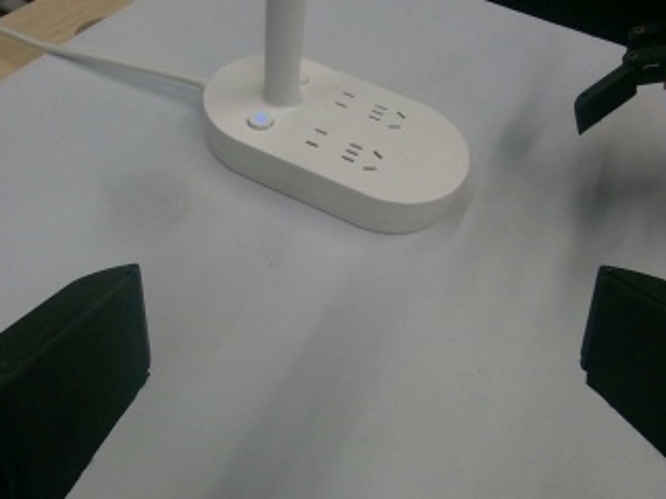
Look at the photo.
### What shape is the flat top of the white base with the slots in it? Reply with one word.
Oval

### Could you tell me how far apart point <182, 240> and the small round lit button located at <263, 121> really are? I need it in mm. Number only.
88

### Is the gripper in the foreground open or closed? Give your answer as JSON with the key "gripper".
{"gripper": "open"}

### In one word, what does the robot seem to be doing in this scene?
Reaching

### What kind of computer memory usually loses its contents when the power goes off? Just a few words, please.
RAM, or volatile memory

